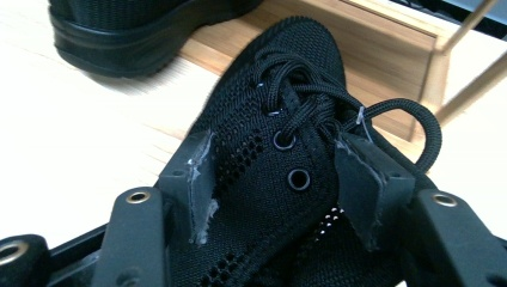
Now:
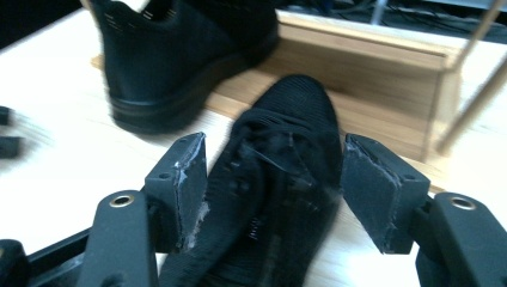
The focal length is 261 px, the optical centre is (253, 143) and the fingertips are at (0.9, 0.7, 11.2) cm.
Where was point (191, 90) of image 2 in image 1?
[166, 27]
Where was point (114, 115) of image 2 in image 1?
[56, 42]
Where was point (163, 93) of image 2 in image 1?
[129, 23]
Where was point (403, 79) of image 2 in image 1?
[395, 55]
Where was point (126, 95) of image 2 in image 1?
[78, 17]
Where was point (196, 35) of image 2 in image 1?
out of view
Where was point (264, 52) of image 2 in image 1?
[252, 0]
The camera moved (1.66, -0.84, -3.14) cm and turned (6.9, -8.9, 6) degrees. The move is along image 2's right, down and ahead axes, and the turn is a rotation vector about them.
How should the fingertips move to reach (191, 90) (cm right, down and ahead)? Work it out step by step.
Match in image 1: (166, 27)
Lens distortion: small
Without the rotation = (166, 27) rotated by (-6.9, 8.9, -6) degrees = (203, 73)
Disparity in y = 73 − 90 = -17 px
Pixels from centre = 73 − 143 = -70 px
Depth = (focal length × move down − pixels from centre × move ahead) / disparity = (261 × (-0.84) − (-70) × (-3.14)) / (-17) = (-219.24 − 219.8) / (-17) = -439.04 / (-17) = 25.8 cm
Right of the camera = (x − centre x) × depth / focal length = (191 − 253) × 25.8 / 261 = -6.1 cm
Down from the camera = (y − centre y) × depth / focal length = (90 − 143) × 25.8 / 261 = -5.2 cm
Offset = (right, down, depth) − fingertips = (-6.1, -5.2, 25.8) − (0.9, 0.7, 11.2) = (-7.0, -5.9, 14.6) cm
Between the fingers? no
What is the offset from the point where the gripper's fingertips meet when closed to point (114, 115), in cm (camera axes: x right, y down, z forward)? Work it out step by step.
Match in image 1: (56, 42)
Lens distortion: small
Without the rotation = (56, 42) rotated by (-6.9, 8.9, -6) degrees = (112, 101)
Disparity in y = 101 − 115 = -14 px
Pixels from centre = 101 − 143 = -42 px
Depth = (focal length × move down − pixels from centre × move ahead) / disparity = (261 × (-0.84) − (-42) × (-3.14)) / (-14) = (-219.24 − 131.88) / (-14) = -351.12 / (-14) = 25.1 cm
Right of the camera = (x − centre x) × depth / focal length = (114 − 253) × 25.1 / 261 = -13.4 cm
Down from the camera = (y − centre y) × depth / focal length = (115 − 143) × 25.1 / 261 = -2.7 cm
Offset = (right, down, depth) − fingertips = (-13.4, -2.7, 25.1) − (0.9, 0.7, 11.2) = (-14.3, -3.4, 13.9) cm
Between the fingers? no
